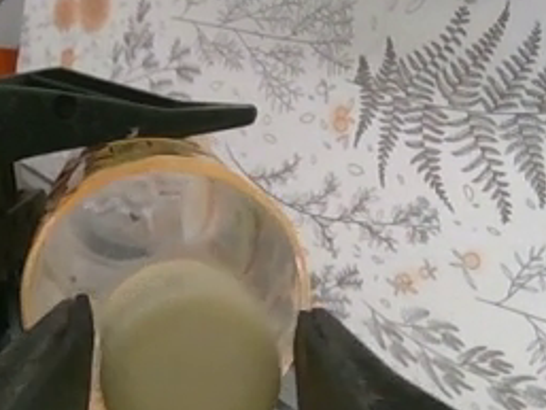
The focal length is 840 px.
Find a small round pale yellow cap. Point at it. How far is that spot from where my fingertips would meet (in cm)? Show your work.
Where the fingertips would meet: at (191, 318), depth: about 14.9 cm
Small round pale yellow cap: at (190, 374), depth: about 13.6 cm
Ahead = object depth - fingertip depth = 13.6 - 14.9 = -1.3 cm
Right of the fingertips: about 0.0 cm
Down from the fingertips: about 0.7 cm
Total distance = sqrt(ahead^2 + right^2 + down^2) = sqrt((-1.3)^2 + 0.0^2 + 0.7^2) = 1.5 cm
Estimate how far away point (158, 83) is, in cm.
58.3
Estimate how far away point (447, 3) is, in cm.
41.0
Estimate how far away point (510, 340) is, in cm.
39.7
